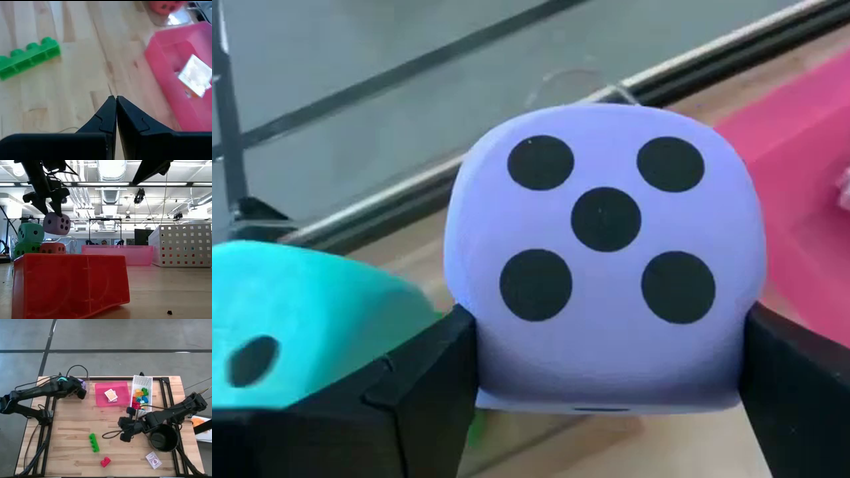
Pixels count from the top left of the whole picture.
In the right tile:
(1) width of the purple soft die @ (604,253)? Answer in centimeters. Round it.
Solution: 7
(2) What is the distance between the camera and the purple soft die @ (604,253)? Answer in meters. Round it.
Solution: 0.10
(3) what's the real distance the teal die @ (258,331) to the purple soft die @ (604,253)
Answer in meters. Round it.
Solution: 0.13
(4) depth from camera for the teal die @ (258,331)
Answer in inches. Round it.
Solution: 6
